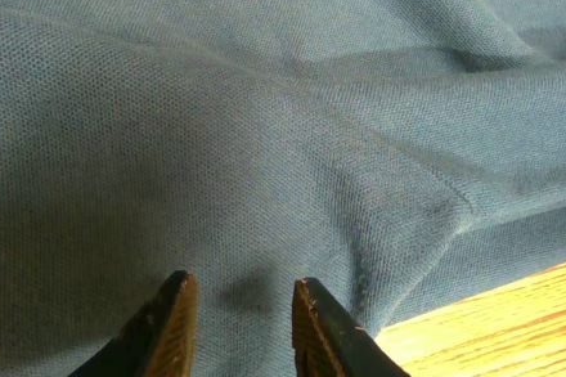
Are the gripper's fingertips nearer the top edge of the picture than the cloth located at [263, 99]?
no
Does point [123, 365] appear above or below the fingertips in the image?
below
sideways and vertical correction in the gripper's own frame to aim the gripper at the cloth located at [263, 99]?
right 0.2 in, then up 1.2 in
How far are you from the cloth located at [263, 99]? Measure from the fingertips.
2.2 in
